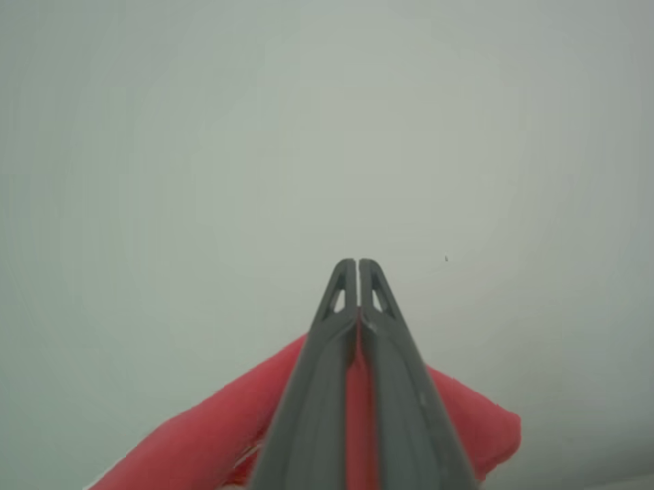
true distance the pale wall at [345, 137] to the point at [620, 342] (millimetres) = 456
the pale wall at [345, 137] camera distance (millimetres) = 366
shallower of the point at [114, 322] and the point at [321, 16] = point at [321, 16]
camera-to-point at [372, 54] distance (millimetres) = 348
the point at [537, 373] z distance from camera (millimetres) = 417
